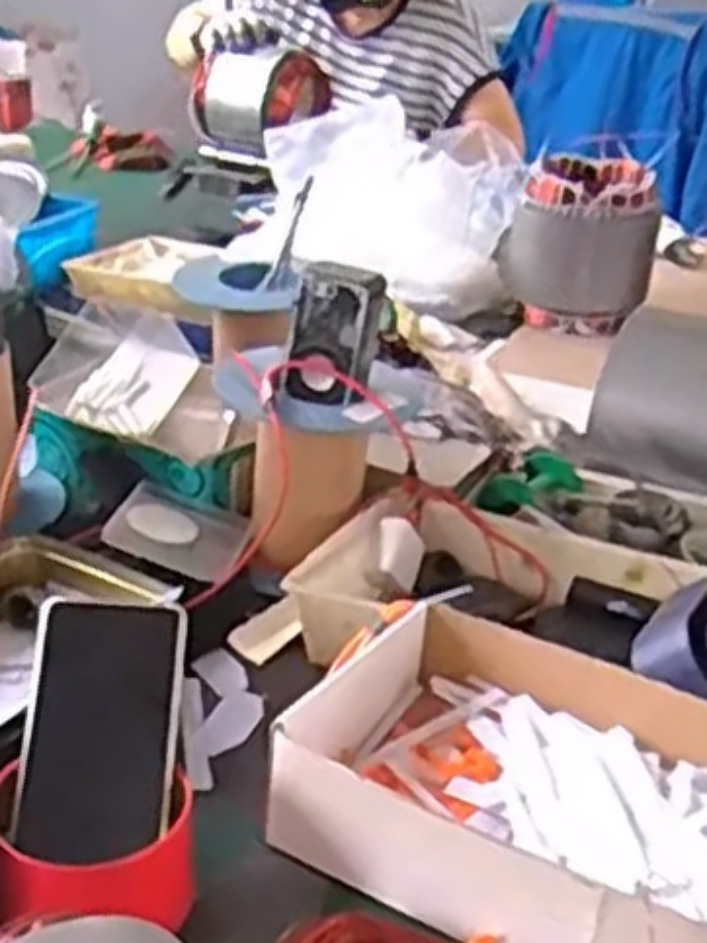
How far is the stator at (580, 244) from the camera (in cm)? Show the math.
Edges: (580, 155), (580, 334)
Real size ≈ 20.4 cm
Apparent size = 334 - 155 = 179 px
Focal length ≈ 1260 px
Depth = focal length * real size / apparent size = 1260 * 20.4 / 179 = 143.6 cm
